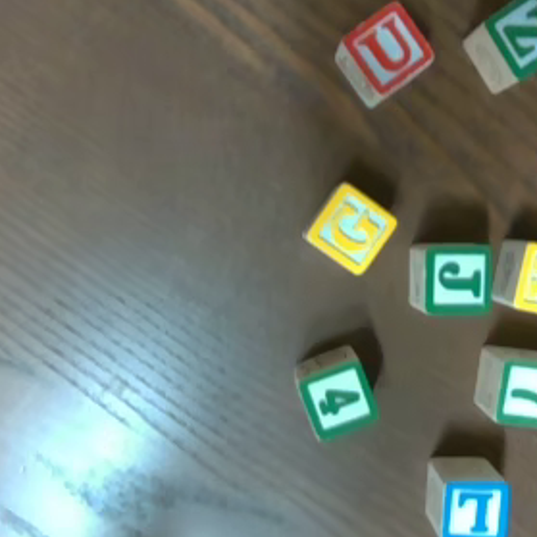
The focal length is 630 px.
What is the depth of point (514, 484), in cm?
31.5
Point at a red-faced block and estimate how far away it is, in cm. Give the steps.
Pixel: (385, 52)
Edges: (362, 26), (404, 83)
Apparent span = √((404 - 362)² + (83 - 26)²) = 71 px
Physical span ≈ 3.0 cm
Depth = focal length × physical span / apparent span = 630 × 3.0 / 71 = 26.6 cm
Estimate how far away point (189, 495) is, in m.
0.31
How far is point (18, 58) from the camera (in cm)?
28.7
